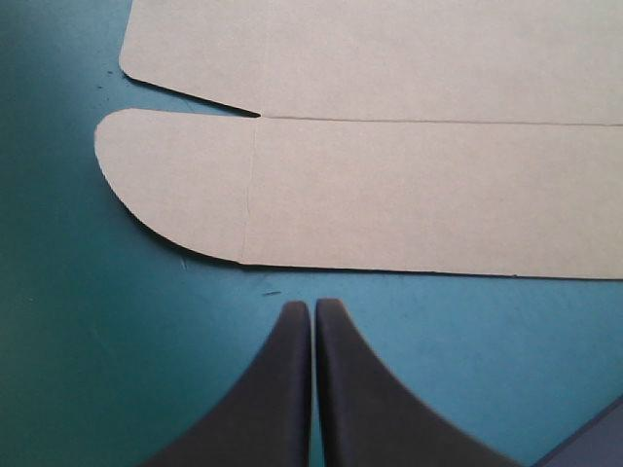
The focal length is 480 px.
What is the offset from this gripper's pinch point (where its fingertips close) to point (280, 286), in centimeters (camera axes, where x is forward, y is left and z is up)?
(12.8, 1.5, -0.8)

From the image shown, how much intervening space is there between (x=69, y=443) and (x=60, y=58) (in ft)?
0.790

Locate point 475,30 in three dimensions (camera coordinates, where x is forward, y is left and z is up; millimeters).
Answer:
(329, -114, 122)

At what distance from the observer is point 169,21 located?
340mm

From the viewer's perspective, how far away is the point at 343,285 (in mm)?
248

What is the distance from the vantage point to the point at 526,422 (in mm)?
218

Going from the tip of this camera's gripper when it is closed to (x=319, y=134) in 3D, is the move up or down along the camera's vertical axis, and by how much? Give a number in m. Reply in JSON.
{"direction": "up", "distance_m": 0.077}

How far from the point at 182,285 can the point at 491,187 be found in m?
0.177

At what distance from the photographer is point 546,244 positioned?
25.5 cm

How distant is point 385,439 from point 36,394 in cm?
21.9

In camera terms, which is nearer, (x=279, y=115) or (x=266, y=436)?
(x=266, y=436)

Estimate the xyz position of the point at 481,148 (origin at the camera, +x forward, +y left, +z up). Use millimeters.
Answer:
(284, -102, 36)

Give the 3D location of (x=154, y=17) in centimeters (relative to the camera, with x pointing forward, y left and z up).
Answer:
(34.3, 10.8, 13.6)

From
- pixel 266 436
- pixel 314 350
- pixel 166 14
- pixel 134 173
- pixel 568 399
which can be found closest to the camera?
pixel 266 436

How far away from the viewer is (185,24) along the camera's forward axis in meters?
0.338

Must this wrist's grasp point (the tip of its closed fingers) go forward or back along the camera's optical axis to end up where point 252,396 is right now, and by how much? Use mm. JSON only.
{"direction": "back", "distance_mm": 44}

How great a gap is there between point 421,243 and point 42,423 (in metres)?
0.200

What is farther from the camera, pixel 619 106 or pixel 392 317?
pixel 619 106

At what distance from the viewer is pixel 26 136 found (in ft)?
0.972

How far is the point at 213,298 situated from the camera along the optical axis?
0.806 feet

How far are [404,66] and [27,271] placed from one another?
0.251 metres

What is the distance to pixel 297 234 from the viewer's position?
0.853ft

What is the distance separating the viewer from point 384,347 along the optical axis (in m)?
0.233

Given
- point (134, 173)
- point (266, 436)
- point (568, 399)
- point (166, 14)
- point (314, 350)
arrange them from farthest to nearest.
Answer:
point (166, 14)
point (134, 173)
point (568, 399)
point (314, 350)
point (266, 436)

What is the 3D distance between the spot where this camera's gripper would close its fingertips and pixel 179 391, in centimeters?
13.2

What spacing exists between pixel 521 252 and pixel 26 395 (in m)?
0.251

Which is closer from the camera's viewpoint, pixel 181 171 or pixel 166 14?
pixel 181 171
